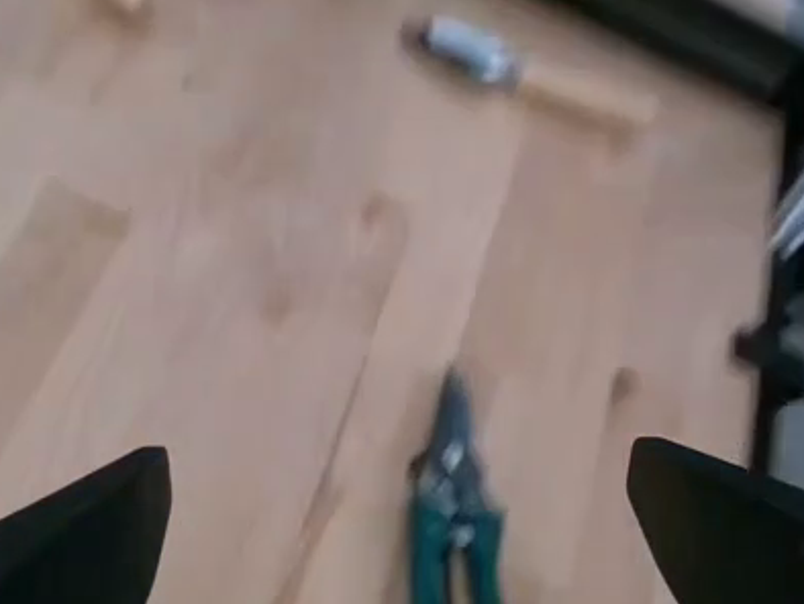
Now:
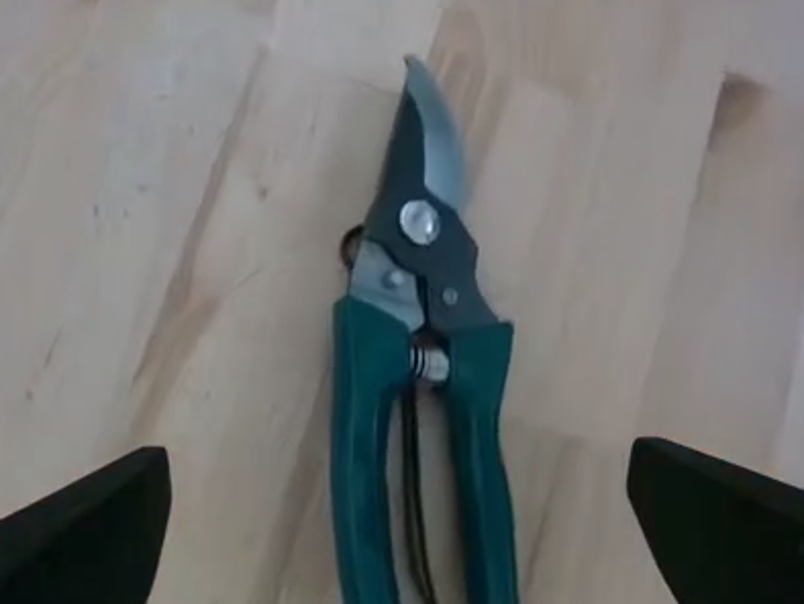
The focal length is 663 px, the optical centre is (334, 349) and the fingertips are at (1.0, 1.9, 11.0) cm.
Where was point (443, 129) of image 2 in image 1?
[465, 403]
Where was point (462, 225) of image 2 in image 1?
[475, 458]
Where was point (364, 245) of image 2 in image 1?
[427, 465]
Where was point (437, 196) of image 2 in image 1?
[464, 442]
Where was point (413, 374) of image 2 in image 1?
[452, 542]
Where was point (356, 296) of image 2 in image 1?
[420, 495]
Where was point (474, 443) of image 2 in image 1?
[486, 583]
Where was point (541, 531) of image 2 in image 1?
out of view
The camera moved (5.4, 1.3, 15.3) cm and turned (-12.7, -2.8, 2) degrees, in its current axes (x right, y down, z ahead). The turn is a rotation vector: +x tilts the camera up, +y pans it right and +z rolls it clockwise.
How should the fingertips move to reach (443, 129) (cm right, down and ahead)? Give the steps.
Match in image 1: (465, 403)
Lens distortion: small
With the camera's turn undone = (465, 403) rotated by (12.7, 2.8, -2) degrees = (499, 250)
Shift in y = 250 - 129 = 121 px
Pixels from centre = 250 - 349 = -99 px
Depth = (focal length * move down - pixels from centre * move ahead) / shift = (663 * 1.3 - (-99) * 15.3) / 121 = (861.9 - (-1514.7)) / 121 = 2376.6 / 121 = 19.6 cm
Right of the camera = (x - centre x) * depth / focal length = (443 - 334) * 19.6 / 663 = 3.2 cm
Down from the camera = (y - centre y) * depth / focal length = (129 - 349) * 19.6 / 663 = -6.5 cm
Offset = (right, down, depth) - fingertips = (3.2, -6.5, 19.6) - (1.0, 1.9, 11.0) = (2.2, -8.4, 8.6) cm
Is that point where the fingertips would close? no
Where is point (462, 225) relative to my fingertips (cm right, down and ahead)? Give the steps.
Match in image 1: (475, 458)
Lens distortion: small
With the camera's turn undone = (475, 458) rotated by (12.7, 2.8, -2) degrees = (509, 305)
Shift in y = 305 - 225 = 80 px
Pixels from centre = 305 - 349 = -44 px
Depth = (focal length * move down - pixels from centre * move ahead) / shift = (663 * 1.3 - (-44) * 15.3) / 80 = (861.9 - (-673.2)) / 80 = 1535.1 / 80 = 19.2 cm
Right of the camera = (x - centre x) * depth / focal length = (462 - 334) * 19.2 / 663 = 3.7 cm
Down from the camera = (y - centre y) * depth / focal length = (225 - 349) * 19.2 / 663 = -3.6 cm
Offset = (right, down, depth) - fingertips = (3.7, -3.6, 19.2) - (1.0, 1.9, 11.0) = (2.7, -5.5, 8.2) cm
Is that point where the fingertips would close? no
